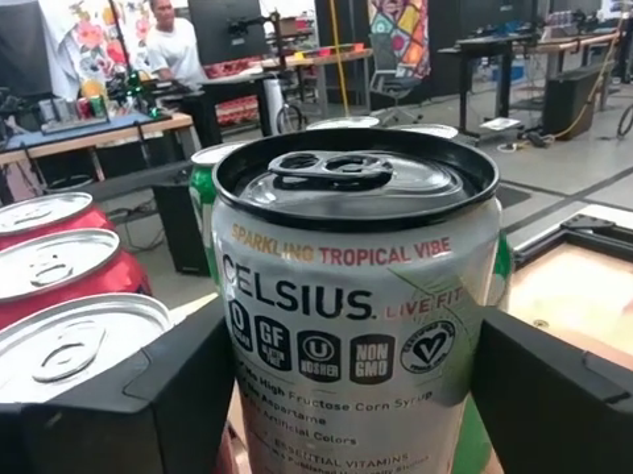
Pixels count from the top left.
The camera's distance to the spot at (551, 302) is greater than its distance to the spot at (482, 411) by 18.5 in.
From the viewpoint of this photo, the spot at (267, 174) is 3.2 in away.
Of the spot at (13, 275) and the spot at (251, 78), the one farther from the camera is the spot at (251, 78).
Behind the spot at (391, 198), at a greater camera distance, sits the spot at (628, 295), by 19.0 in.
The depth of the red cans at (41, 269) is 5.8 in.
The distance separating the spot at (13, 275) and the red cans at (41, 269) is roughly 0.3 in.
